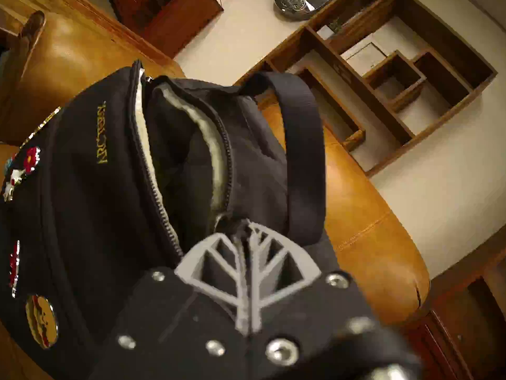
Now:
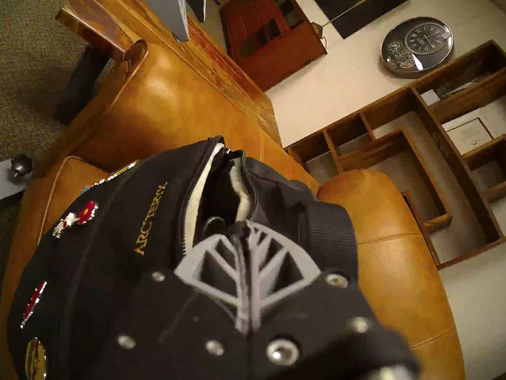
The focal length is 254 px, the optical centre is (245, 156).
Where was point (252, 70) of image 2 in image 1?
[151, 40]
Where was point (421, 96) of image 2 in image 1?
[317, 33]
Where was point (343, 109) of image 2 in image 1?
[250, 61]
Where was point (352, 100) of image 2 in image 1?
[256, 51]
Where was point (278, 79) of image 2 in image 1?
[180, 45]
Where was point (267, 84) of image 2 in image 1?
[170, 52]
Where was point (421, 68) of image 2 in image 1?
[313, 8]
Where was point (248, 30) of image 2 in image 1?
[138, 0]
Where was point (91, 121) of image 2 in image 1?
[4, 101]
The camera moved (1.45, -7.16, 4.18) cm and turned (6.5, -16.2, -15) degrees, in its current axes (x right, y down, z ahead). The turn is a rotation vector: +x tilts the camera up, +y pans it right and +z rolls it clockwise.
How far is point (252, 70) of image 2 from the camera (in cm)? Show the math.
Same point in image 1: (151, 40)
Lens distortion: small
Without the rotation = (151, 40) rotated by (-6.5, 16.2, 15) degrees = (255, 68)
Disparity in x = 255 - 252 = 3 px, too small to triangulate
Estimated depth ≈ 267.6 cm
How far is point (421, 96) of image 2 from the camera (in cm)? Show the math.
Same point in image 1: (317, 33)
Lens distortion: too large to triangulate
Estimated depth ≈ 158.2 cm
